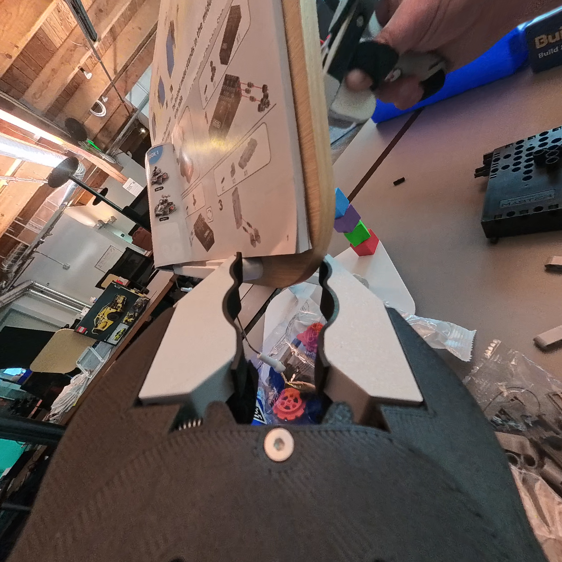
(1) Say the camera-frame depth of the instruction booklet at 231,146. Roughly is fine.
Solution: 6 inches
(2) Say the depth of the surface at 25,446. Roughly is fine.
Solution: 76 inches
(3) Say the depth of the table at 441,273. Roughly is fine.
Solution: 10 inches
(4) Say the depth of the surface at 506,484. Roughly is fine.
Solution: 2 inches
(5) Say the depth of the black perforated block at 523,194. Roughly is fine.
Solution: 8 inches
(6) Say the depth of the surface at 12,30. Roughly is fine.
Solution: 109 inches
